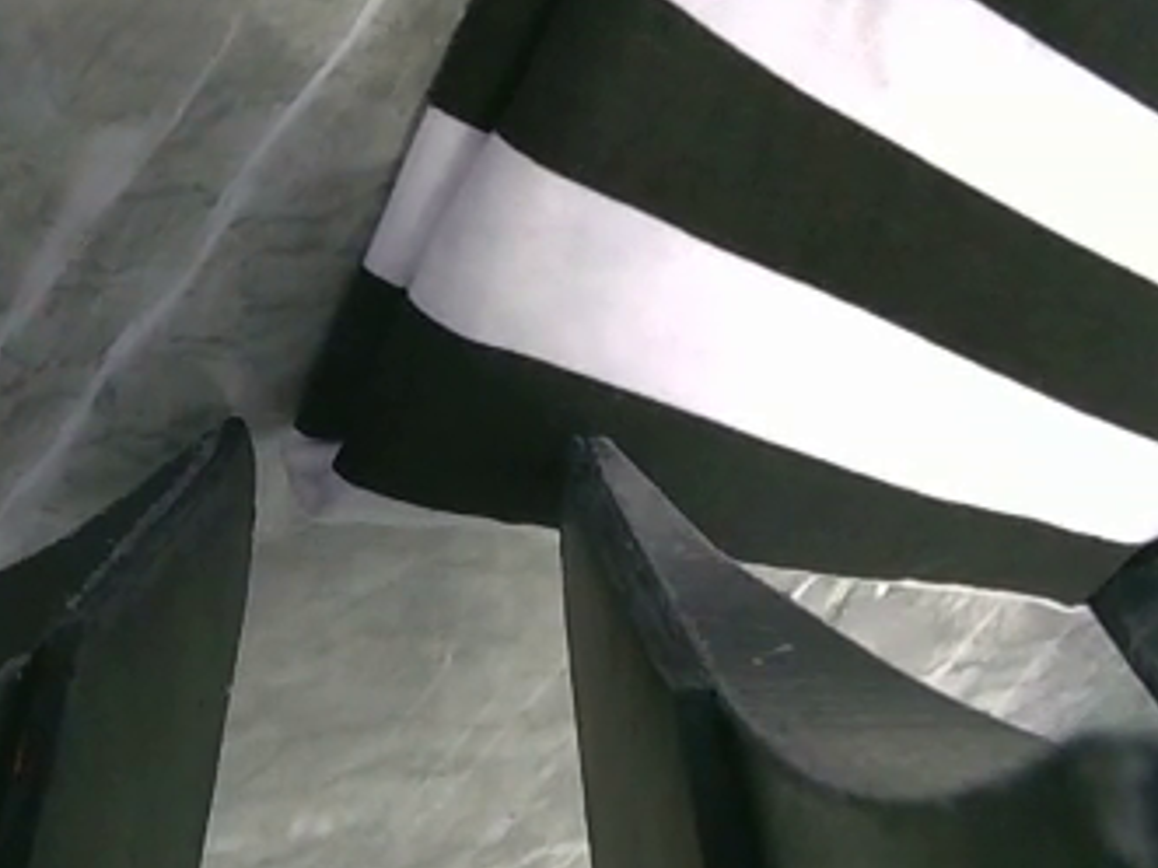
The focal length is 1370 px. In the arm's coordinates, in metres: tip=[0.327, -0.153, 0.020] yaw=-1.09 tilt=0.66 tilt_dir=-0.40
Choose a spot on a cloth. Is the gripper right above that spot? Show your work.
Cloth: at (1012, 43)
Going straight down, the gripper lands at: (387, 450)
Gap right in the picture ≈ 0.082 m
Gap up in the picture ≈ 0.036 m
Picture right, in the arm's axes = (cos(yaw), sin(yaw)) = (cos(-1.09), sin(-1.09)) = (0.462, -0.887)
Picture up, in the arm's axes = (-sin(yaw), cos(yaw)) = (0.887, 0.462)
Move = gap right · picture right + gap up · picture up = 0.082 · (0.462, -0.887) + 0.036 · (0.887, 0.462) = (0.070, -0.056) m
Target = tip + move = (0.327, -0.153) + (0.070, -0.056) = (0.397, -0.209) m
Distance to move = √(0.070² + (-0.056)²) = 0.090 m
Lined up (within 0.02 m)? 0.090 ≥ 0.02, so no
